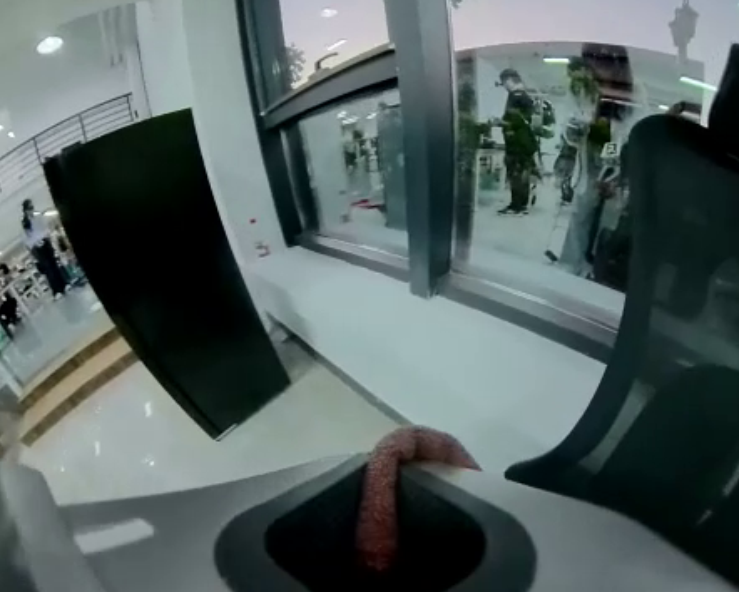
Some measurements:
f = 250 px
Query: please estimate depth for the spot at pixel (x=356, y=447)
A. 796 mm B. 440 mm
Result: A. 796 mm
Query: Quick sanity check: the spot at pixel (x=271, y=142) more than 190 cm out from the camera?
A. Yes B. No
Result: B. No
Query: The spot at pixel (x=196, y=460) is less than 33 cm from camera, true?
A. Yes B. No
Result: B. No
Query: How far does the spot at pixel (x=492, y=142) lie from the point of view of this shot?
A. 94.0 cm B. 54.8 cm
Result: B. 54.8 cm
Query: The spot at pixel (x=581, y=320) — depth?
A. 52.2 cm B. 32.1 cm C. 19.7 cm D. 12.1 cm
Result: A. 52.2 cm
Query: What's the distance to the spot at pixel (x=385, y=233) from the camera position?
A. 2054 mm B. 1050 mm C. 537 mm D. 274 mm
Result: B. 1050 mm
